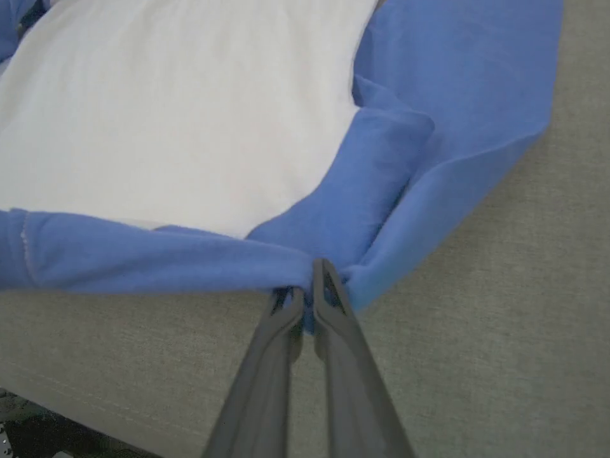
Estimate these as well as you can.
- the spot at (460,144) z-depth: 6.4 inches
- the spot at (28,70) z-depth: 9.4 inches
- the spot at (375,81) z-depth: 7.3 inches
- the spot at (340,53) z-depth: 7.6 inches
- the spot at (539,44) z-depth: 7.1 inches
